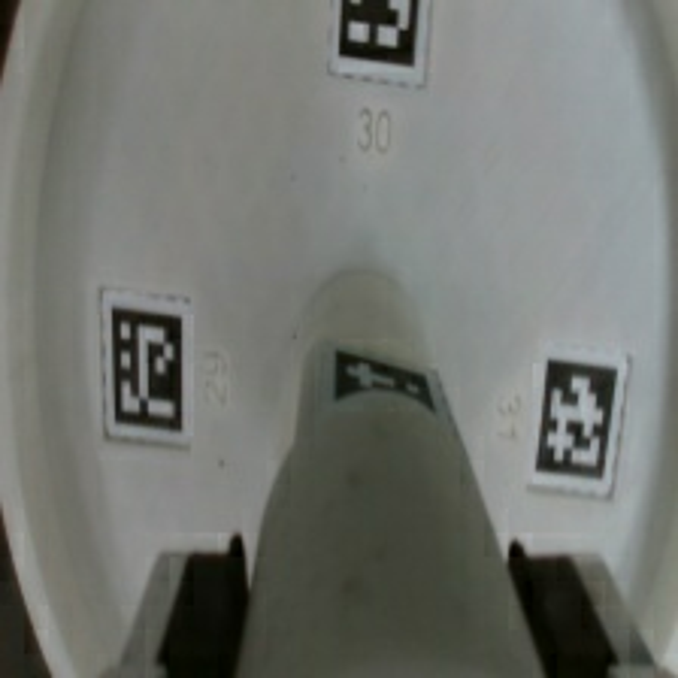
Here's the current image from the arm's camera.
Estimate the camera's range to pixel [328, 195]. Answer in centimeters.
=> 13 centimeters
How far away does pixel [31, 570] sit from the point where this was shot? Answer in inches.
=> 5 inches
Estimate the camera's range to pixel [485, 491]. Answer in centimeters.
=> 14 centimeters
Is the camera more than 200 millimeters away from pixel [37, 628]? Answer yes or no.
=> No
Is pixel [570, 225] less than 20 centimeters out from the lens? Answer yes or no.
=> Yes
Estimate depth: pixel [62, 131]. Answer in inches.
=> 5 inches
